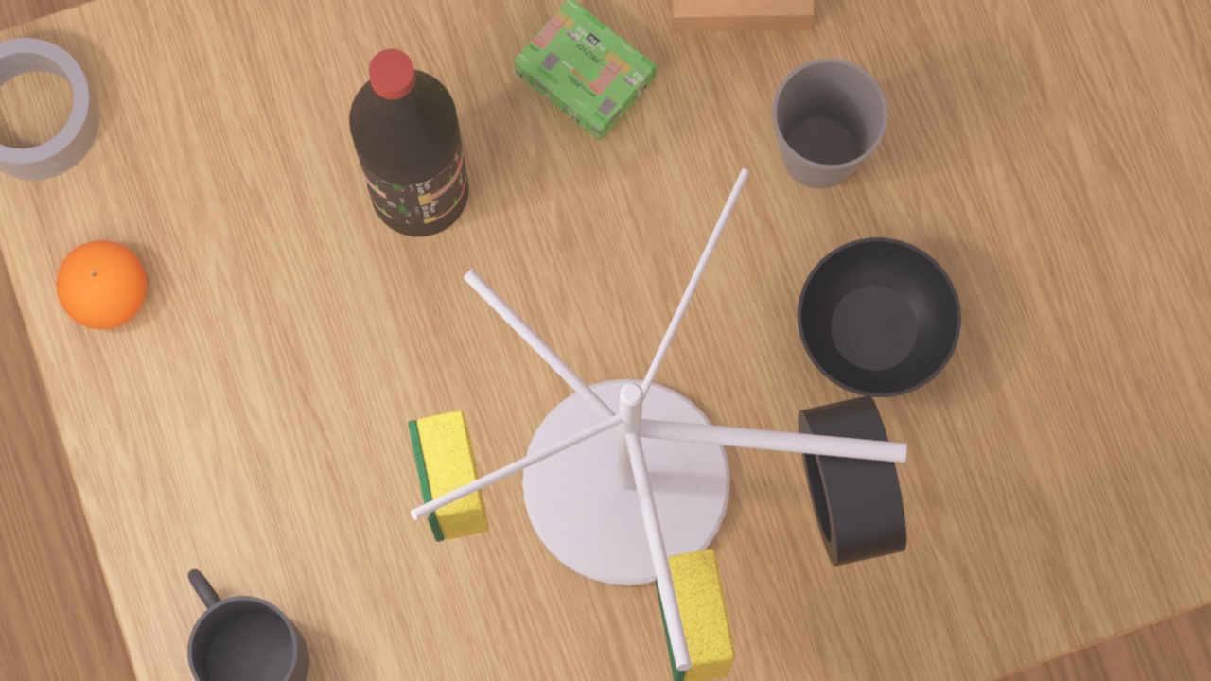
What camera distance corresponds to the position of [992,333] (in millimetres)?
2138

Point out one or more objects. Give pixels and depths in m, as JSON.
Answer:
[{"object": "bottle", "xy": [409, 147], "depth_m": 1.950}]

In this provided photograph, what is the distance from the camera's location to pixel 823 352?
2.120m

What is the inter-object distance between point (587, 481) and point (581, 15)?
0.360 m

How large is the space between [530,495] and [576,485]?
0.035m

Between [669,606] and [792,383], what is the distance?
372 millimetres

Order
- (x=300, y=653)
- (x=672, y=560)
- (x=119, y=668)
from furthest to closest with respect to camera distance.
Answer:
(x=119, y=668) → (x=300, y=653) → (x=672, y=560)

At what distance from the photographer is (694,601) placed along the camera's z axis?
6.058 ft

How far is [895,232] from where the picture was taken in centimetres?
215.5

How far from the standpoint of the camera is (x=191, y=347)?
2134 millimetres

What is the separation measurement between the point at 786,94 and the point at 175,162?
0.473 meters

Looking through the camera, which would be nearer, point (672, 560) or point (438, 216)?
point (672, 560)

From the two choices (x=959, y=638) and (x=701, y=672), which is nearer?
(x=701, y=672)

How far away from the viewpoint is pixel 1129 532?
6.911 ft

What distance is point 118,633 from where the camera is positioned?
9.231ft

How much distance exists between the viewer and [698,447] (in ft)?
6.906

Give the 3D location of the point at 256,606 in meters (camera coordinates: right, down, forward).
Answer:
(-0.253, 0.193, 2.046)

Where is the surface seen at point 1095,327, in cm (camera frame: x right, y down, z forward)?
(37.2, -1.0, 213.9)
